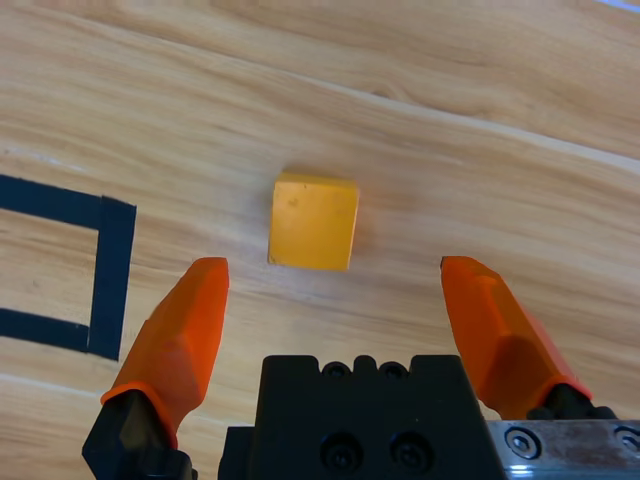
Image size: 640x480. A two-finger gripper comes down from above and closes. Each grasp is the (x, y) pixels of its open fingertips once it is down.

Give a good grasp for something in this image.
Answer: [[257, 207], [371, 221]]

